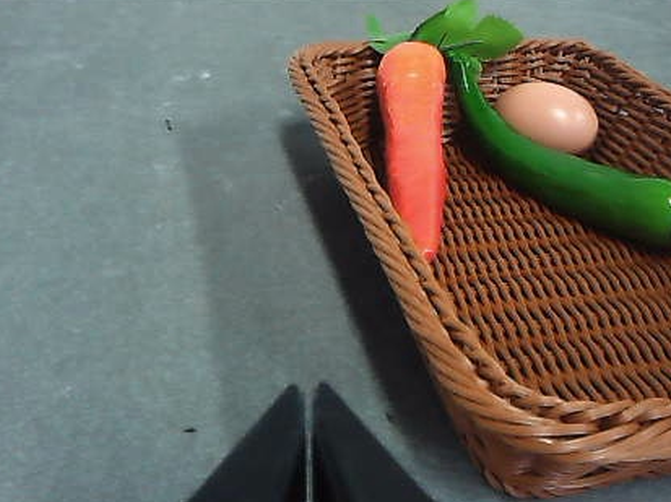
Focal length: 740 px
Question: Please provide the camera-relative position of the carrot as an (x, y, z) triple in millimeters, using the convention x right, y up, z backward.
Answer: (53, 81, -385)

Question: Give three numbers, x, y, z, in millimeters: the position of the egg relative to the camera, with axes x right, y up, z backward.
Answer: (133, 63, -411)

